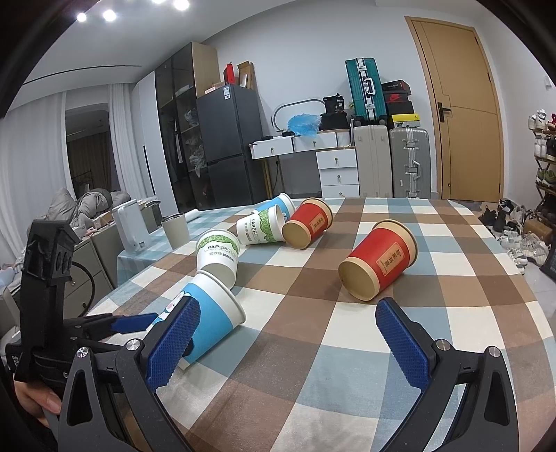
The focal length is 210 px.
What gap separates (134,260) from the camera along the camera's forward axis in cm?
73.9

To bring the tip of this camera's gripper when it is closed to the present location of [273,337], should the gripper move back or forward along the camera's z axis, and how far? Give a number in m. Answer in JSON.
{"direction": "forward", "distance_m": 0.075}

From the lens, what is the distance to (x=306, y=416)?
119 millimetres

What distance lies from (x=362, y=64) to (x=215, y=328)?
214.6 cm

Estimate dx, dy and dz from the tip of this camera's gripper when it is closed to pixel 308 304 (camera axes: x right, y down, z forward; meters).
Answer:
(0.024, 0.040, 0.115)

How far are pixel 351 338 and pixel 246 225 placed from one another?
0.287m

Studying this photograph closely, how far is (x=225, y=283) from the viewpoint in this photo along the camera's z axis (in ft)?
0.931

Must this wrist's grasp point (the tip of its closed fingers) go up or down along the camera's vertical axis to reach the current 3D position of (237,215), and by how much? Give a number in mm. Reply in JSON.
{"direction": "up", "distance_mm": 118}

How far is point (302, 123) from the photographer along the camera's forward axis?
1.897 m

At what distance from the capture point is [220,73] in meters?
2.263

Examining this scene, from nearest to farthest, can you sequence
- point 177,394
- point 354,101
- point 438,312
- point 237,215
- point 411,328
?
1. point 411,328
2. point 177,394
3. point 438,312
4. point 237,215
5. point 354,101

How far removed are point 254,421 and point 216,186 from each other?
265.9 centimetres

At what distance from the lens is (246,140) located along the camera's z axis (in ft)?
7.267

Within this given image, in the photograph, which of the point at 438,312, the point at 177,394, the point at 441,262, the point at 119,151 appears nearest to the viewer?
the point at 177,394

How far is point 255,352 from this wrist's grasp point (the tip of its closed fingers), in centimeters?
9.9

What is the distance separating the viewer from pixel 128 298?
0.296 m

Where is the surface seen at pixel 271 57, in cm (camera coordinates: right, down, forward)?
(-20.5, -233.4, 198.6)

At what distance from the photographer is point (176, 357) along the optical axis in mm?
73

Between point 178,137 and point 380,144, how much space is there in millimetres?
2631

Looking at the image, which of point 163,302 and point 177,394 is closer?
point 177,394

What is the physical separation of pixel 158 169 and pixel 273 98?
6.838 feet

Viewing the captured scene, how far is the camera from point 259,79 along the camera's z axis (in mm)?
2185

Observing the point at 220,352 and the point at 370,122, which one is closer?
the point at 220,352

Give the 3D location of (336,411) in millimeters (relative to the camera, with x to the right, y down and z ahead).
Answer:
(37, 129, 119)

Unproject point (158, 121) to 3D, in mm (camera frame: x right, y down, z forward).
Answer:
(-1969, -1809, 2456)

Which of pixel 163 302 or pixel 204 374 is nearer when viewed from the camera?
pixel 204 374

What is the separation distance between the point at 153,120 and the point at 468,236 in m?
3.756
